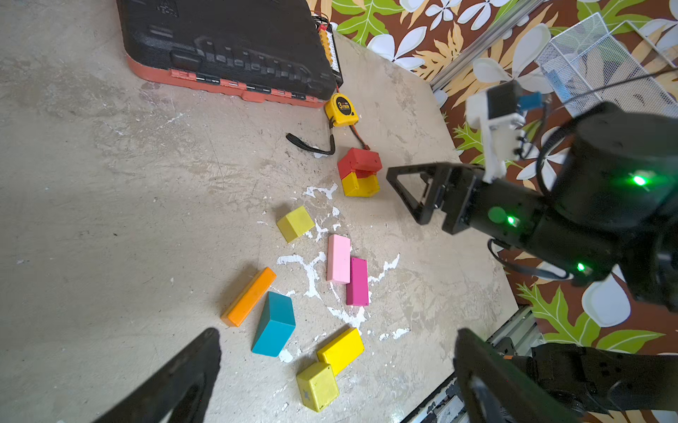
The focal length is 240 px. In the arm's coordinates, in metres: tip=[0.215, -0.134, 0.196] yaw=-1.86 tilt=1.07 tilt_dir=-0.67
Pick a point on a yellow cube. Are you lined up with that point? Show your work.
Yellow cube: pixel (317, 386)
Spot straight below the gripper: (224, 344)
Error right in the image ≈ 0.090 m
Error up in the image ≈ -0.036 m
Image right, in the arm's axes = (cos(yaw), sin(yaw)) = (cos(-1.86), sin(-1.86)) = (-0.285, -0.958)
Image up, in the arm's axes = (-sin(yaw), cos(yaw)) = (0.958, -0.285)
Move = error right × image right + error up × image up = 0.090 × (-0.285, -0.958) + (-0.036) × (0.958, -0.285) = (-0.060, -0.076) m
Goal = tip + move = (0.215, -0.134) + (-0.060, -0.076) = (0.155, -0.210) m
Distance to move = √((-0.060)² + (-0.076)²) = 0.097 m
Lined up (within 0.02 m)? 0.097 ≥ 0.02, so no
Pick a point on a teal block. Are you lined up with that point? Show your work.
Teal block: pixel (274, 324)
Spot straight below the gripper: (224, 344)
Error right in the image ≈ 0.039 m
Error up in the image ≈ 0.016 m
Image right, in the arm's axes = (cos(yaw), sin(yaw)) = (cos(-1.86), sin(-1.86)) = (-0.285, -0.958)
Image up, in the arm's axes = (-sin(yaw), cos(yaw)) = (0.958, -0.285)
Move = error right × image right + error up × image up = 0.039 × (-0.285, -0.958) + 0.016 × (0.958, -0.285) = (0.004, -0.042) m
Goal = tip + move = (0.215, -0.134) + (0.004, -0.042) = (0.219, -0.176) m
Distance to move = √(0.004² + (-0.042)²) = 0.042 m
Lined up (within 0.02 m)? 0.042 ≥ 0.02, so no
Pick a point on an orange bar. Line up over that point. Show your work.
Orange bar: pixel (249, 296)
Spot straight below the gripper: (224, 344)
Error right in the image ≈ 0.008 m
Error up in the image ≈ 0.039 m
Image right, in the arm's axes = (cos(yaw), sin(yaw)) = (cos(-1.86), sin(-1.86)) = (-0.285, -0.958)
Image up, in the arm's axes = (-sin(yaw), cos(yaw)) = (0.958, -0.285)
Move = error right × image right + error up × image up = 0.008 × (-0.285, -0.958) + 0.039 × (0.958, -0.285) = (0.035, -0.019) m
Goal = tip + move = (0.215, -0.134) + (0.035, -0.019) = (0.250, -0.153) m
Distance to move = √(0.035² + (-0.019)²) = 0.040 m
Lined up before the move (within 0.02 m)? 0.040 ≥ 0.02, so no
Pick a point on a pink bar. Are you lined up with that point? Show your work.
Pink bar: pixel (338, 258)
Spot straight below the gripper: (224, 344)
Error right in the image ≈ 0.125 m
Error up in the image ≈ 0.097 m
Image right, in the arm's axes = (cos(yaw), sin(yaw)) = (cos(-1.86), sin(-1.86)) = (-0.285, -0.958)
Image up, in the arm's axes = (-sin(yaw), cos(yaw)) = (0.958, -0.285)
Move = error right × image right + error up × image up = 0.125 × (-0.285, -0.958) + 0.097 × (0.958, -0.285) = (0.057, -0.147) m
Goal = tip + move = (0.215, -0.134) + (0.057, -0.147) = (0.272, -0.281) m
Distance to move = √(0.057² + (-0.147)²) = 0.158 m
Lined up (within 0.02 m)? 0.158 ≥ 0.02, so no
